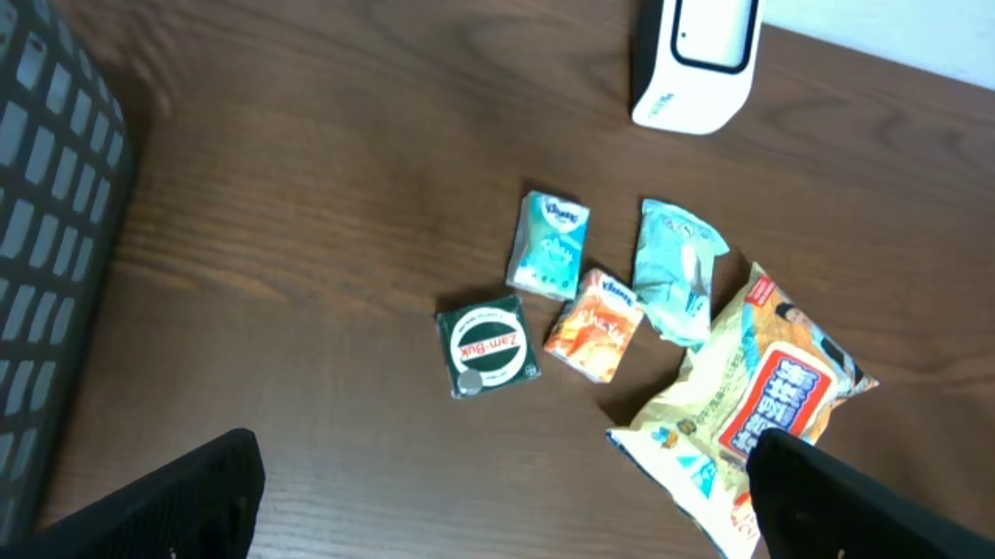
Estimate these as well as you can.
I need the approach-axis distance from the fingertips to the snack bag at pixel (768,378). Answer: 227 millimeters.
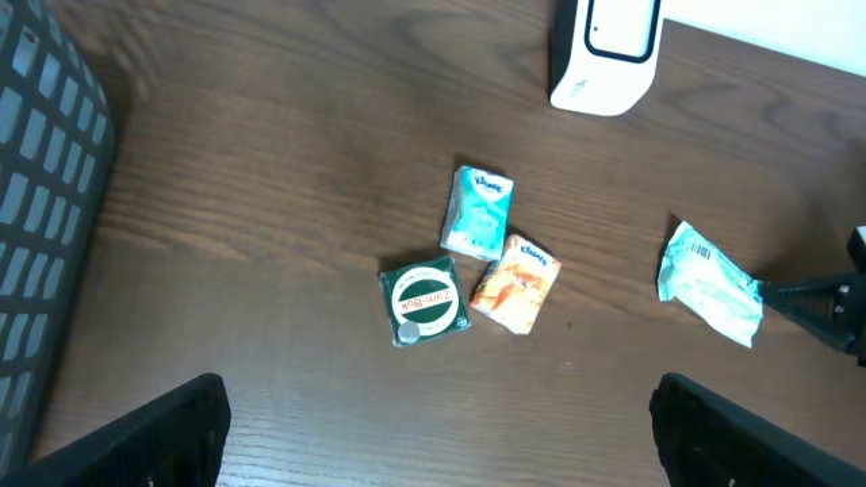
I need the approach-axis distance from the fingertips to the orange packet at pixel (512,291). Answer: 247 millimeters.
